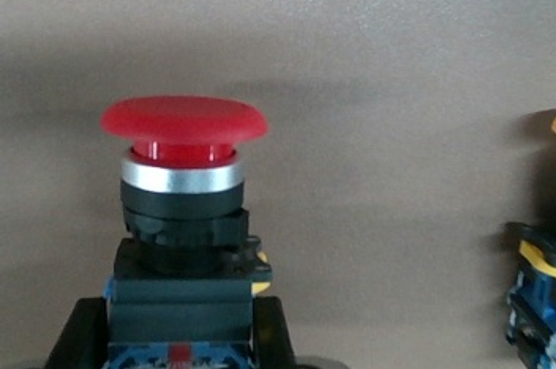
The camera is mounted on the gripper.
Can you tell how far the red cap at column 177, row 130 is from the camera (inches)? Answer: 5.3 inches
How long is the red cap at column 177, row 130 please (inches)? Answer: 1.4 inches
